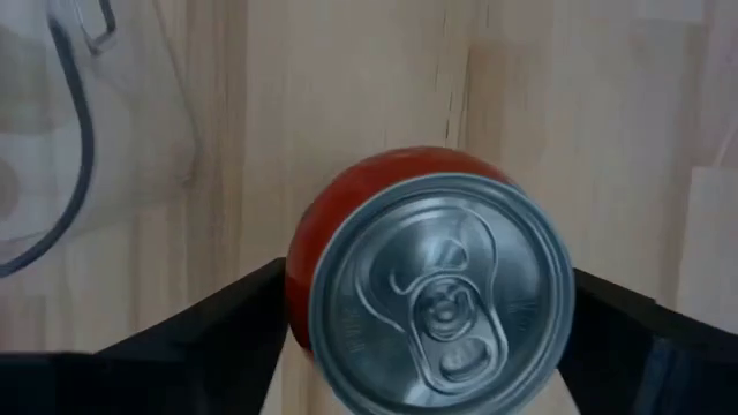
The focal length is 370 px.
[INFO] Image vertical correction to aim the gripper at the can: up
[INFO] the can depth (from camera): 2.9 in
